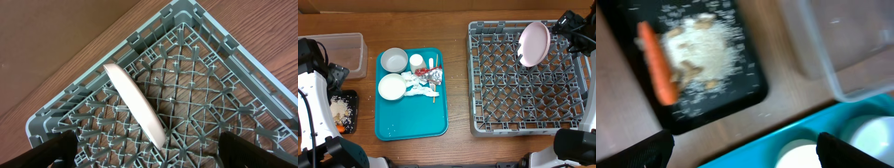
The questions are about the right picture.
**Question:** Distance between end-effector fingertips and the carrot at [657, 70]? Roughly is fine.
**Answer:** approximately 8 in

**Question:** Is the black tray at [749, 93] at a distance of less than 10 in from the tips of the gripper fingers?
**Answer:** yes

